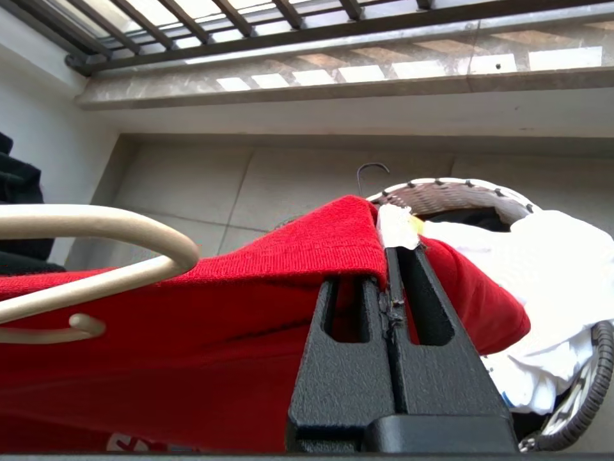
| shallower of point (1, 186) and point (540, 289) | Point (540, 289) |
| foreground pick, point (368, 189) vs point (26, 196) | Point (26, 196) |
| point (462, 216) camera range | 566 mm |
